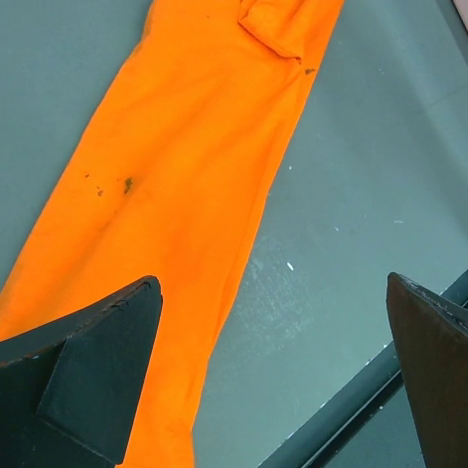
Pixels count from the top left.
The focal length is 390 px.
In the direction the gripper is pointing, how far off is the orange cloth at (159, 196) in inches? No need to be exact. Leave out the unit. 5
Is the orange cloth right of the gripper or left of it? left
